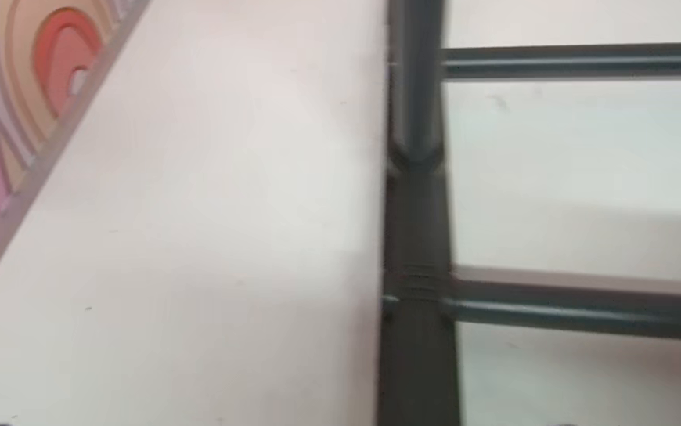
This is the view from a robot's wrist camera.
Say whether point (246, 372) is located less than 0.55 metres from the camera that shot this. (Y/N) Answer: Y.
Need depth of point (177, 295) from the camera. Answer: 0.297 metres.
From this vantage point, how far off is point (667, 192)? Answer: 0.320 metres.
Roughly how far is point (276, 226) from point (246, 372) in the actual scene? Answer: 0.082 metres.
From this vantage point, how far off is point (614, 200)? Answer: 0.318 metres.
Find the distance between point (127, 295) and point (177, 295). Answer: 0.030 metres.
What's the distance to point (127, 295) from the camera position? Answer: 0.298 metres.
